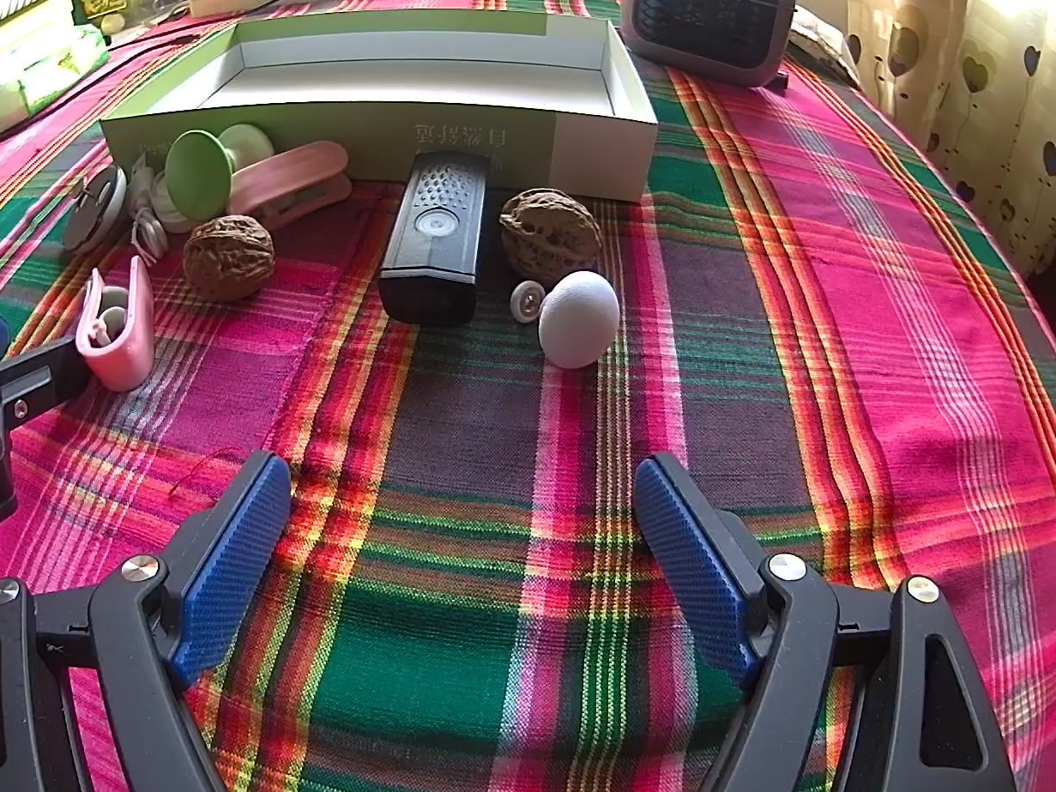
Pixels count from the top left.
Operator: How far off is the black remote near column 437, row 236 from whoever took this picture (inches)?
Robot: Approximately 5.8 inches
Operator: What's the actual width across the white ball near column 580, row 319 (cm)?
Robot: Approximately 2.1 centimeters
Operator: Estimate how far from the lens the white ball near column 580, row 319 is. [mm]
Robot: Approximately 128 millimeters
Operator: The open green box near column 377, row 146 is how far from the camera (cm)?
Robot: Approximately 18.9 centimeters
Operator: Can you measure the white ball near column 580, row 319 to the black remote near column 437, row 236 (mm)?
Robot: Approximately 47 millimeters
